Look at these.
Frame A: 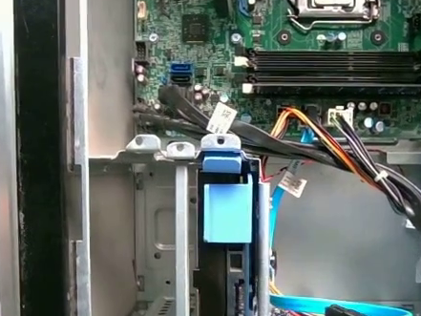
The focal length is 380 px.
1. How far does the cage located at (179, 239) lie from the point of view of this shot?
170 mm
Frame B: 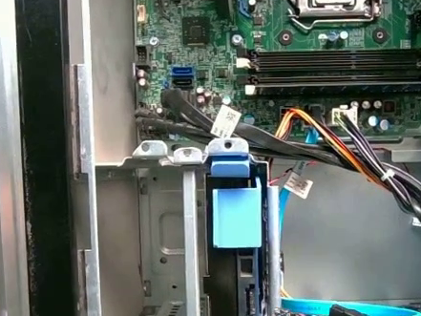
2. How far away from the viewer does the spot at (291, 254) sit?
319 mm
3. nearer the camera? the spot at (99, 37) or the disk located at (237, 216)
The disk located at (237, 216)
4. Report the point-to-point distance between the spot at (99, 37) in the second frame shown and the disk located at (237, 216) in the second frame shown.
146 mm
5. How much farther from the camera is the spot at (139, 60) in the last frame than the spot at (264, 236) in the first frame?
133 mm
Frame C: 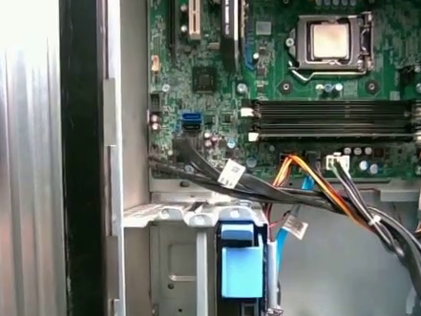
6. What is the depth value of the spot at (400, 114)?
316 mm
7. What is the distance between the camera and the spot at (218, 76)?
336 mm
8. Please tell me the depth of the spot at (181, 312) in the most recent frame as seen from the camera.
345 mm
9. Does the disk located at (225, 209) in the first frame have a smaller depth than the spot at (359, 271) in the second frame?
Yes
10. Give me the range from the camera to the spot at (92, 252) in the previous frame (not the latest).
158 mm
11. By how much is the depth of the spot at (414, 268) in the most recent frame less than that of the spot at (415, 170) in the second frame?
66 mm
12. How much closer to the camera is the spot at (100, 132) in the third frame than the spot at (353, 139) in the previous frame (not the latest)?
70 mm
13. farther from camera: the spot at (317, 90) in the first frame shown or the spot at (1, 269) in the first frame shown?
The spot at (1, 269) in the first frame shown
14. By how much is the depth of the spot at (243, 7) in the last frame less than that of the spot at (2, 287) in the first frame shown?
69 mm
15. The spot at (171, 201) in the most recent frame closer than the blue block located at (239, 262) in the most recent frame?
No
